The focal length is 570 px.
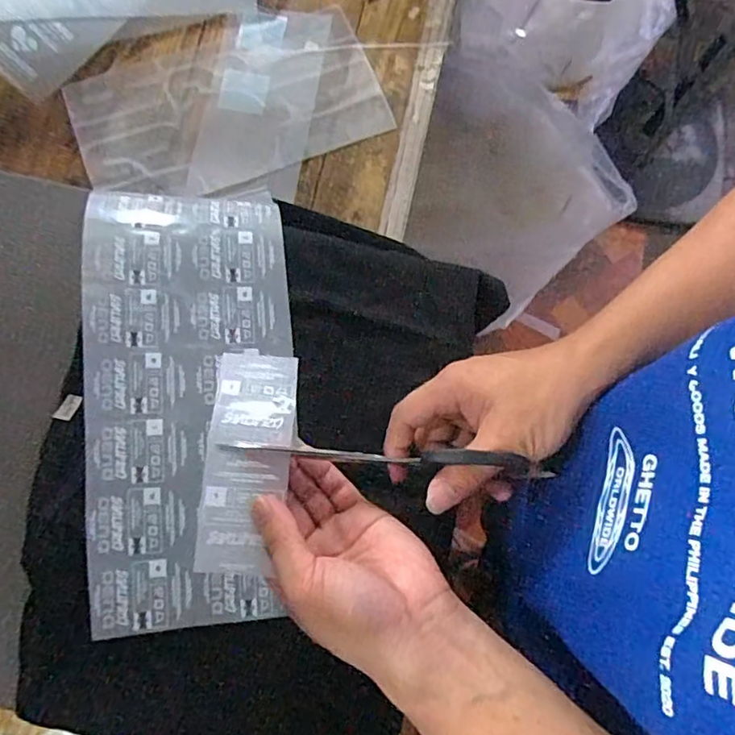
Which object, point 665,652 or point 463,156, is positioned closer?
point 665,652

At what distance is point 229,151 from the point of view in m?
0.63

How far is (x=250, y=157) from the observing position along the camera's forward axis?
0.63m

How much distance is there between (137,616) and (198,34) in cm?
61.8

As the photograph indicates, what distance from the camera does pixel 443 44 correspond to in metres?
0.67

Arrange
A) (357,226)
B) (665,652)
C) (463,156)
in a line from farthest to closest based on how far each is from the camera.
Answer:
(463,156) → (357,226) → (665,652)

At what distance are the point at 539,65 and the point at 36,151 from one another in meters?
0.99

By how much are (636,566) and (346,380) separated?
0.23 metres

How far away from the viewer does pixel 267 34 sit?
665 millimetres

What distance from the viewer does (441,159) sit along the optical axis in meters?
1.04

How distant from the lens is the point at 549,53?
1.16 m

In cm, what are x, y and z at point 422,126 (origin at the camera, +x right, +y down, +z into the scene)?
(6.2, -27.2, 64.0)

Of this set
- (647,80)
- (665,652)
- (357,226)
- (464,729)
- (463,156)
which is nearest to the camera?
(665,652)

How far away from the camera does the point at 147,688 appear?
0.54 m

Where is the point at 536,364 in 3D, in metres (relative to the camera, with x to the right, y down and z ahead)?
(0.100, -0.002, 0.337)

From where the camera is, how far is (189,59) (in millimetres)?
652

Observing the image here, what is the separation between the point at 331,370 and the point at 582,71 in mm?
1054

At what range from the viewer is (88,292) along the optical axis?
42.1 centimetres

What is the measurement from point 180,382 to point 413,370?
17.6cm

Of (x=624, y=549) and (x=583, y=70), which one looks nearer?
(x=624, y=549)

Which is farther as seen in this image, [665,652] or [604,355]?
[604,355]

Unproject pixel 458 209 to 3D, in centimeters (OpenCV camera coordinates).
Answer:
(16.6, -28.8, 103.8)

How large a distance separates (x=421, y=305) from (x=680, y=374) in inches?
8.56
